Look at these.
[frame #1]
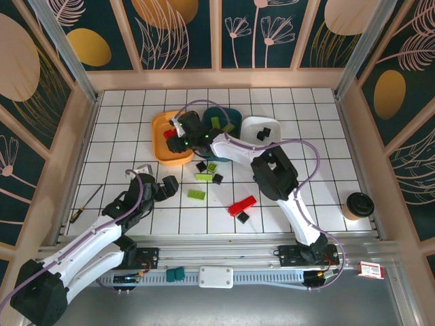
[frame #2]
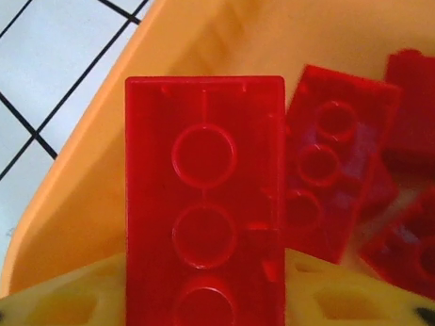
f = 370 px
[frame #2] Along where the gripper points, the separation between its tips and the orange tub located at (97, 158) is 64 mm.
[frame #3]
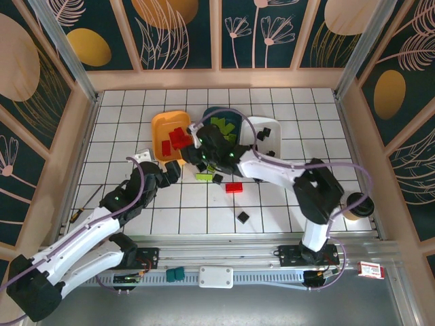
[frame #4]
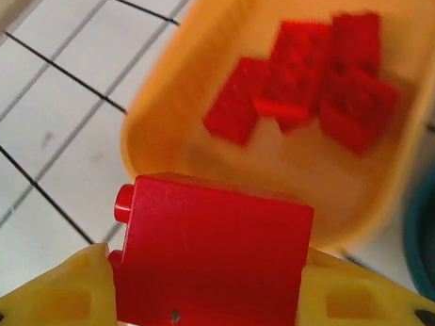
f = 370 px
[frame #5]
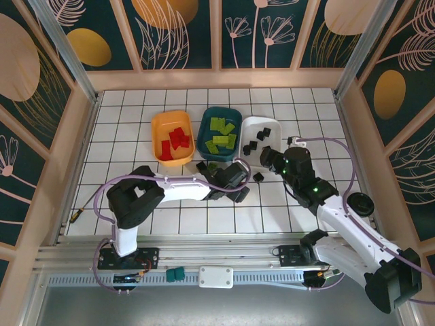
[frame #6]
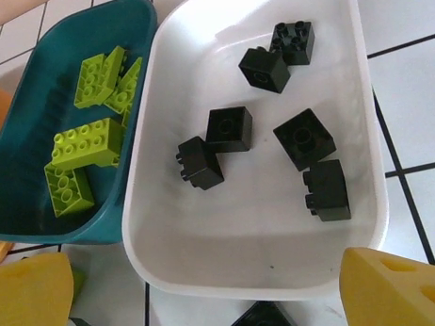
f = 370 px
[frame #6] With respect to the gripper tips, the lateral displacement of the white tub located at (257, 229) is 43 mm to the right.
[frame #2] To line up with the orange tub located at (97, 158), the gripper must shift left.
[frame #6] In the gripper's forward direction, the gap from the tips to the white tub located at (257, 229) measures 145 mm.
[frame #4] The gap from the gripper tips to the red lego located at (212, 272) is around 23 mm.
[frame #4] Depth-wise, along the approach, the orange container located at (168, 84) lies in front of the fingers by 183 mm.
